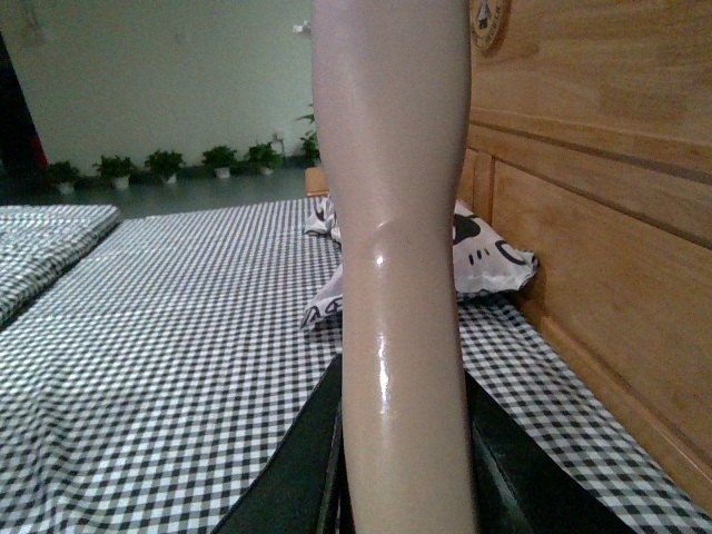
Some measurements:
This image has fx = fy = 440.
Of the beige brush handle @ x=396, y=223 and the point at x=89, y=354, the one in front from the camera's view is the beige brush handle @ x=396, y=223.
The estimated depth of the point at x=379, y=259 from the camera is 0.085 m.
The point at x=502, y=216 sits 0.846 m from the camera.
